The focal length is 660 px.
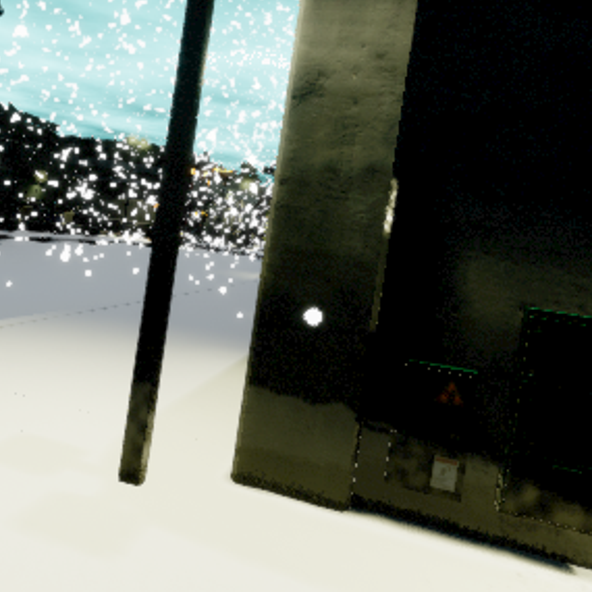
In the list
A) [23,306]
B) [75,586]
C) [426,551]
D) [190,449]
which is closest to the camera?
[75,586]

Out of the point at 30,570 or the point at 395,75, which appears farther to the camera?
the point at 395,75

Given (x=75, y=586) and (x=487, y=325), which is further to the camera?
(x=487, y=325)

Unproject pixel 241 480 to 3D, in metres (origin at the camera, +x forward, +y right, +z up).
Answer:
(5.85, -0.51, -1.54)

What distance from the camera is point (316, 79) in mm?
5547

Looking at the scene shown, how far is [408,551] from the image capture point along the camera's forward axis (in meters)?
5.27

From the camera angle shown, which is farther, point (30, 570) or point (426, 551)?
point (426, 551)

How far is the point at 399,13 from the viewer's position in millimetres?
5425

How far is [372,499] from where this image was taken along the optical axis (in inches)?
233

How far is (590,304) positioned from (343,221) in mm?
1924

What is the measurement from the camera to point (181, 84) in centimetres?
507

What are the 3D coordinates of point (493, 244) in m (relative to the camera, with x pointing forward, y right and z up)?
(5.66, 1.50, 0.45)

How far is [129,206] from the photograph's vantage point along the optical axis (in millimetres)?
70911

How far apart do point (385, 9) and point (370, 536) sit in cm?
413

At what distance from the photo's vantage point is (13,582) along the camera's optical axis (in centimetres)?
367

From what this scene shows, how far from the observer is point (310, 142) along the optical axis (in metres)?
5.59

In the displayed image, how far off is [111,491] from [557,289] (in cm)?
377

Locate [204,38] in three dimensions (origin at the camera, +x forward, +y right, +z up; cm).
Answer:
(507, -74, 206)

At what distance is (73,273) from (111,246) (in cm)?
2508

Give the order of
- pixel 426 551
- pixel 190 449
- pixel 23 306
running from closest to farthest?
pixel 426 551 < pixel 190 449 < pixel 23 306

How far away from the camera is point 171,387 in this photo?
8686 millimetres

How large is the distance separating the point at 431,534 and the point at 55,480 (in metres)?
2.96

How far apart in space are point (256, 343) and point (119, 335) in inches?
258
